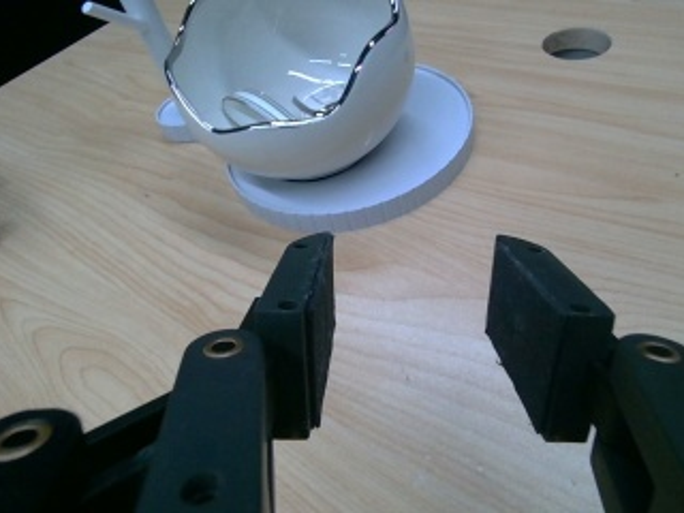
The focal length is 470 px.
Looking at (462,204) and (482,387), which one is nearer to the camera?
(482,387)

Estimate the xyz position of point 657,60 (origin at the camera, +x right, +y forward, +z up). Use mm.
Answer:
(221, 308, 137)

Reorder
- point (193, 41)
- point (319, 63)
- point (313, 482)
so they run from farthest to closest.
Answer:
1. point (319, 63)
2. point (193, 41)
3. point (313, 482)

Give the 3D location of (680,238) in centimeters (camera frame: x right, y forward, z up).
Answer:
(16.5, 21.4, 0.9)

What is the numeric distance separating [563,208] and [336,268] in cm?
12.7

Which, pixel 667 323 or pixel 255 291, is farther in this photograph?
pixel 255 291

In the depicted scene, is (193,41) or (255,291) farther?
(193,41)

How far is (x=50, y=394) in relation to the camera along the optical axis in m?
0.25

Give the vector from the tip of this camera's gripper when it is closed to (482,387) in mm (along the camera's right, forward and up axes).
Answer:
(42, 81, -49)

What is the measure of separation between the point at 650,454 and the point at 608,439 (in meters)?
0.01

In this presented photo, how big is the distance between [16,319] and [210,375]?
0.931ft

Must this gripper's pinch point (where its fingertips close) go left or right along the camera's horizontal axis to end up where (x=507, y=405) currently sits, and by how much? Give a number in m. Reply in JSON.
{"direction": "right", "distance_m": 0.051}

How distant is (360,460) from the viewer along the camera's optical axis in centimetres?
18.7

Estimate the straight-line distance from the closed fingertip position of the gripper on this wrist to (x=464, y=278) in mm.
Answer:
126

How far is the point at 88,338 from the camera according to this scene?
0.869ft

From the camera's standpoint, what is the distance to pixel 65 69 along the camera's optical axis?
534 mm

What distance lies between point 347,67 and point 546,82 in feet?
0.47

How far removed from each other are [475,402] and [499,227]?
99 millimetres

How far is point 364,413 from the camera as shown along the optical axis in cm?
19.9

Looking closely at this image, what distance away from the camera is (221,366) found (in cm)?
6.7

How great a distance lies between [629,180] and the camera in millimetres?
245

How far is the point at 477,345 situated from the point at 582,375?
0.14 metres

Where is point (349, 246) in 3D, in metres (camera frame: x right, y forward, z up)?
(0.005, 0.262, 0.005)

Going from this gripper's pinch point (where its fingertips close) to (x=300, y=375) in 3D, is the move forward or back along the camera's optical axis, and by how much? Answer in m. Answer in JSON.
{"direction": "back", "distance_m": 0.034}

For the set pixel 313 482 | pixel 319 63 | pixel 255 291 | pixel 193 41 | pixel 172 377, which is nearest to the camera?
pixel 313 482

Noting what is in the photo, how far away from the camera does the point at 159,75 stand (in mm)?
469

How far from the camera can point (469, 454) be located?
17.8 centimetres
